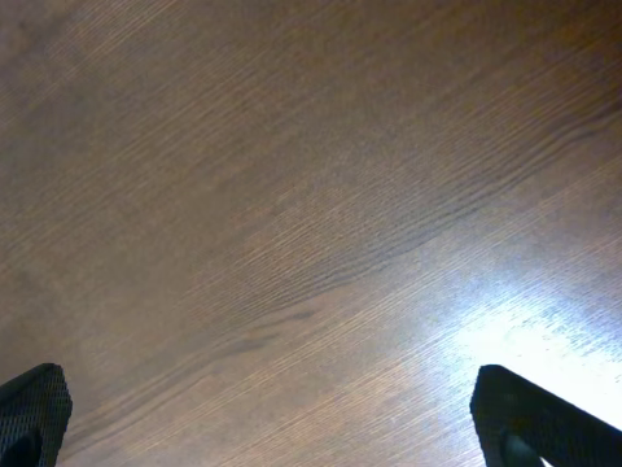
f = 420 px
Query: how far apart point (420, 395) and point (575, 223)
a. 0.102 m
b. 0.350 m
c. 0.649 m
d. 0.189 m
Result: d
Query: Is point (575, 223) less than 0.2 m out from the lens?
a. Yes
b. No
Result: b
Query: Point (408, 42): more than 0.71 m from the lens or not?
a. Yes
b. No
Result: b
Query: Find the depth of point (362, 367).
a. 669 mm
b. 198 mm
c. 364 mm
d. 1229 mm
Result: c
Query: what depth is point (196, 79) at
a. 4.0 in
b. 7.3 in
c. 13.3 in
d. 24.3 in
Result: c
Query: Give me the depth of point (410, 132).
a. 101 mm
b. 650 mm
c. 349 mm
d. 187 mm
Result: c
